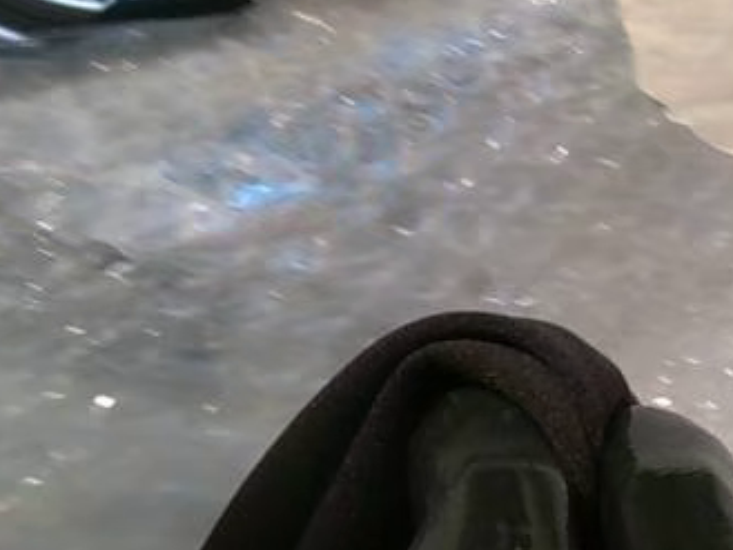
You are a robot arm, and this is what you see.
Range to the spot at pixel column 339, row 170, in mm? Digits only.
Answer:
147
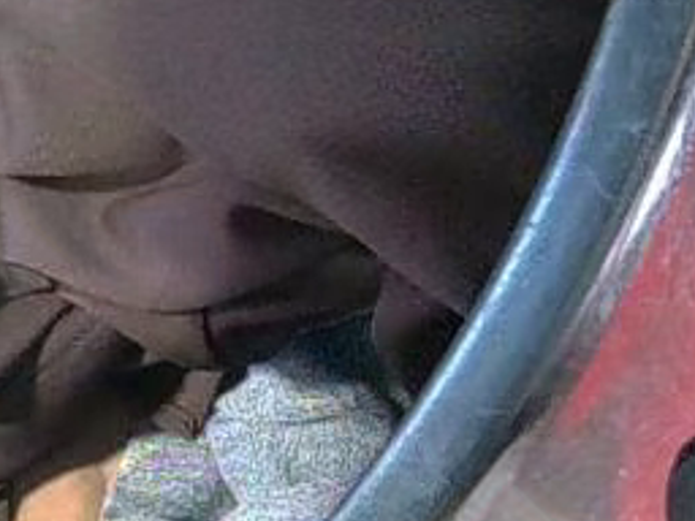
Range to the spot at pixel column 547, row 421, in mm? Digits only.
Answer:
107
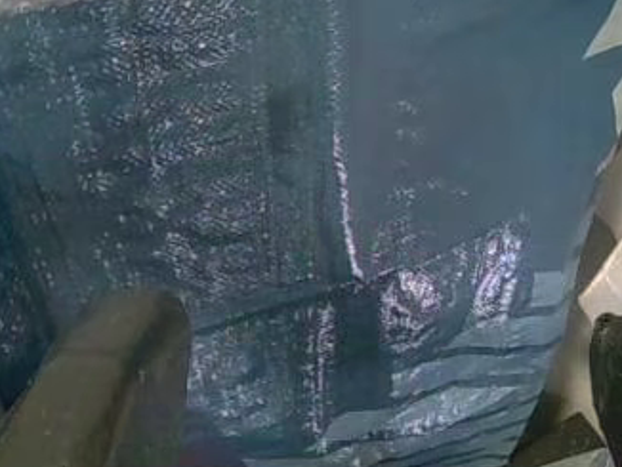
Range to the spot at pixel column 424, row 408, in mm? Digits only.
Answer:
613
